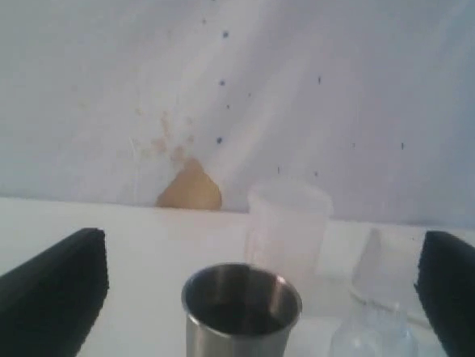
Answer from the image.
the steel tumbler relative to the jaws, all three axes please
left: 1.5 cm, then down: 17.0 cm, then forward: 15.6 cm

